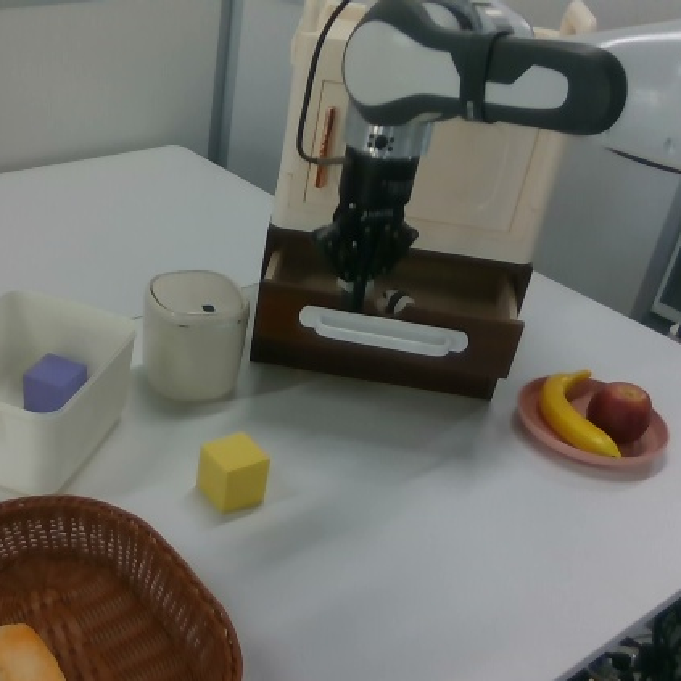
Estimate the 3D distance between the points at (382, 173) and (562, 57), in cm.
28.3
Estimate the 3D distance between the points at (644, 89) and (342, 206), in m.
0.368
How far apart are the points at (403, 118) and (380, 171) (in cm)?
15.4
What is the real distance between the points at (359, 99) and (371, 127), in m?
0.121
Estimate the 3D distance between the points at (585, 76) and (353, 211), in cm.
33.7
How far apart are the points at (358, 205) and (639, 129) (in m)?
0.345
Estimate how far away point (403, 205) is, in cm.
98.8
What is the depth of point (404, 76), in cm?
78.4
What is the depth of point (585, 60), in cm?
68.2
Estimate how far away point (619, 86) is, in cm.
67.3
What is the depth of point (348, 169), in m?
0.985
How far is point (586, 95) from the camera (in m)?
0.683
